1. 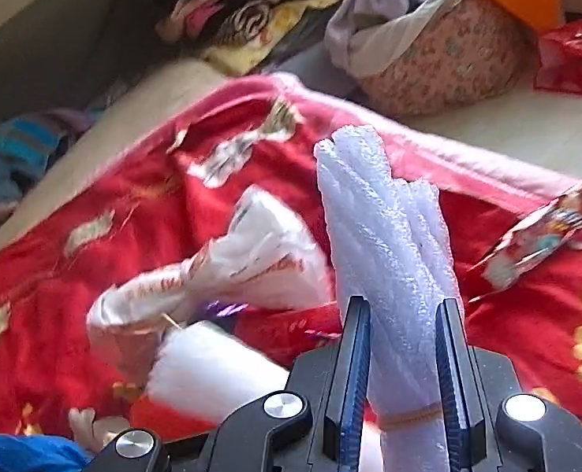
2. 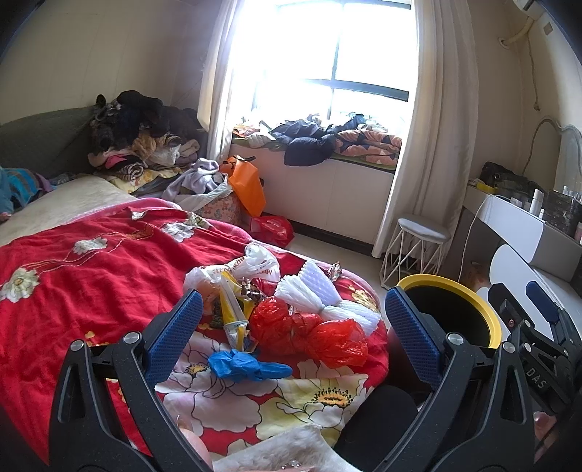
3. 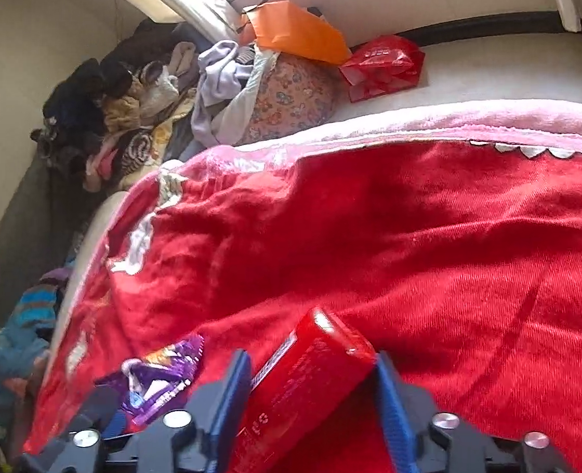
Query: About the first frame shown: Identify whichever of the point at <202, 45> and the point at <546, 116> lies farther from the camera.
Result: the point at <202, 45>
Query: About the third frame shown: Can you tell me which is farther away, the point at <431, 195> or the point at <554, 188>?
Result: the point at <431, 195>
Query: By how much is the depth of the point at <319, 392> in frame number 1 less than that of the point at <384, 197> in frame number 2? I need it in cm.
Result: 139.0 cm
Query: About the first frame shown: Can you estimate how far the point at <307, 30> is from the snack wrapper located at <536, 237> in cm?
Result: 158.8 cm
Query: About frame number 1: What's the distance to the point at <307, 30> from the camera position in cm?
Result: 163.9 cm
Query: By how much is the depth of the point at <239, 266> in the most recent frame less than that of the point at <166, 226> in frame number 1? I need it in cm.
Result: 32.0 cm
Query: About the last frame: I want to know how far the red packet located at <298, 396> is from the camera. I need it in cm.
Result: 9.9 cm
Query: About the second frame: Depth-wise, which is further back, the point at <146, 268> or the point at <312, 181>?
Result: the point at <312, 181>
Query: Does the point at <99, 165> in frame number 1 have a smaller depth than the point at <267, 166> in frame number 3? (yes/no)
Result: no
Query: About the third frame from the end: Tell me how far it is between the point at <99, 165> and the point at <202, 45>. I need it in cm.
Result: 76.5 cm
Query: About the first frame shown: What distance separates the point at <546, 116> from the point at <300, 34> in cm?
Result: 92.3 cm
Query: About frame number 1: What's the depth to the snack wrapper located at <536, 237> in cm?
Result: 23.8 cm
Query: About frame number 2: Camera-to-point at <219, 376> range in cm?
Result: 15.8 cm
